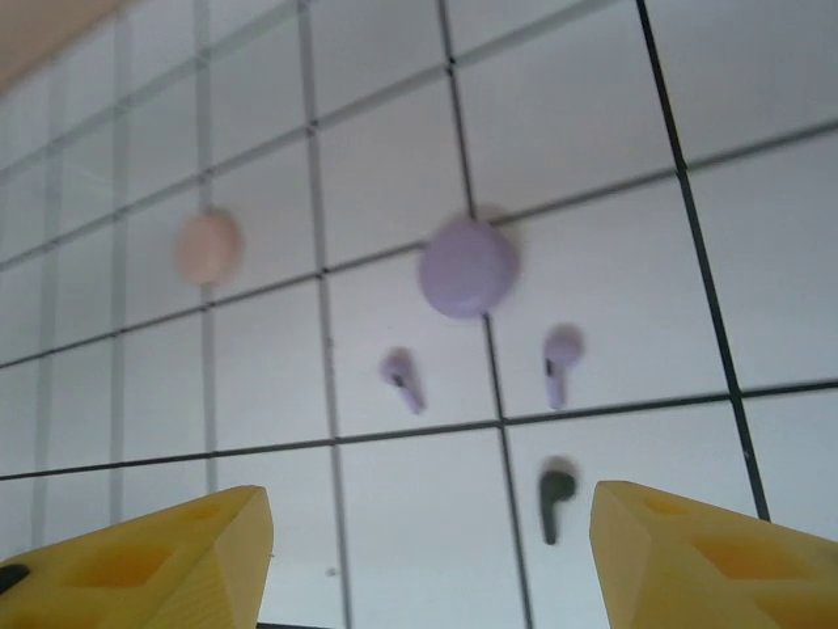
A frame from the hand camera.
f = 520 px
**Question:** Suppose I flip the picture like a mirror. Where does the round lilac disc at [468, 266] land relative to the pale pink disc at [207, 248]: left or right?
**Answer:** Left.

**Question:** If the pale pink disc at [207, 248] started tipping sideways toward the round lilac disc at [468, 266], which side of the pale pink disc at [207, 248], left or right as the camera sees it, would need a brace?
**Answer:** Right.

